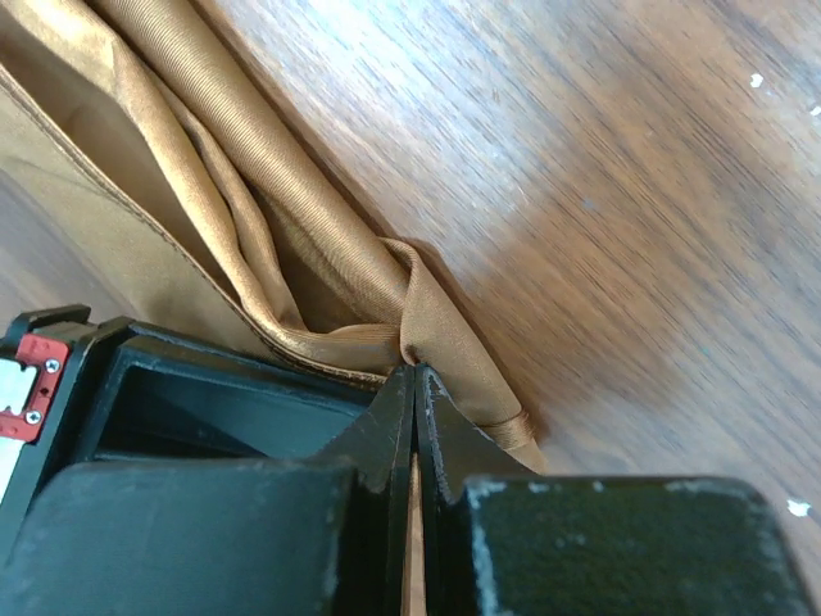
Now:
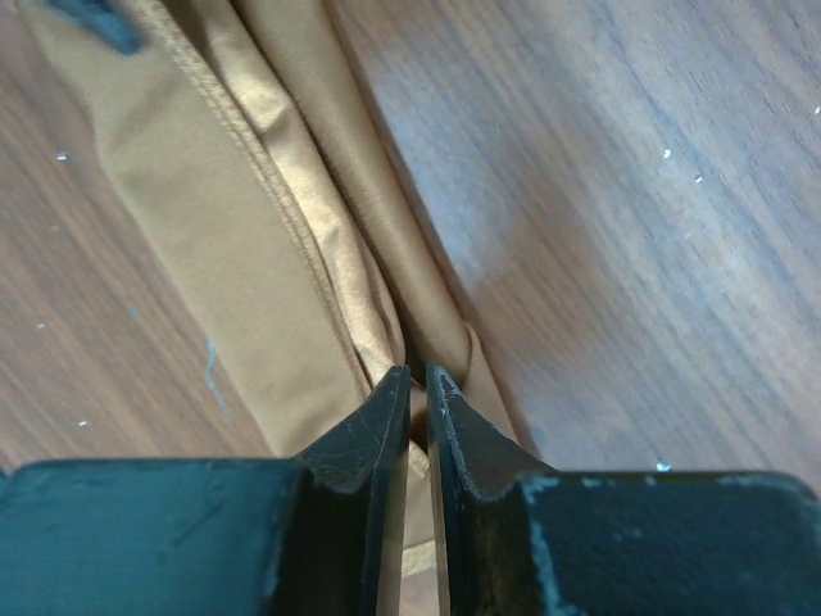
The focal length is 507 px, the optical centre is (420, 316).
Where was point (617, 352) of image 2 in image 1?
[712, 366]
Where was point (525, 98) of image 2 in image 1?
[525, 41]
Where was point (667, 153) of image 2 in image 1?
[760, 76]
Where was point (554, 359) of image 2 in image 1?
[624, 379]
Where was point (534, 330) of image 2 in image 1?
[591, 345]
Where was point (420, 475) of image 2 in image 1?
hidden
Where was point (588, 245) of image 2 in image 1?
[649, 231]
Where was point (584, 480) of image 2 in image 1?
on the gripper
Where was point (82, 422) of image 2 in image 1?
hidden
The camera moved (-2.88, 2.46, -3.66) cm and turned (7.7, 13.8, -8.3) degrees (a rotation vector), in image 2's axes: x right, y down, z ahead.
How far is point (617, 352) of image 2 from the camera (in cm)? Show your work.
Match in image 1: (712, 366)
Lens distortion: small
Corrected for the turn = (712, 366) rotated by (-7.7, -13.8, 8.3) degrees = (558, 458)
Disparity in y = 458 - 352 = 106 px
Pixels from centre = 458 - 316 = 142 px
Depth = (focal length * move down - pixels from centre * move ahead) / disparity = (507 * 2.46 - 142 * (-3.66)) / 106 = (1247.22 - (-519.72)) / 106 = 1766.94 / 106 = 16.7 cm
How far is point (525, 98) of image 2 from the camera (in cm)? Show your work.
Match in image 1: (525, 41)
Lens distortion: small
Corrected for the turn = (525, 41) rotated by (-7.7, -13.8, 8.3) degrees = (430, 137)
Disparity in x = 430 - 525 = -95 px
Pixels from centre = 430 - 420 = 10 px
Depth = (focal length * move right - pixels from centre * move ahead) / disparity = (507 * (-2.88) - 10 * (-3.66)) / (-95) = (-1460.16 - (-36.6)) / (-95) = -1423.56 / (-95) = 15.0 cm
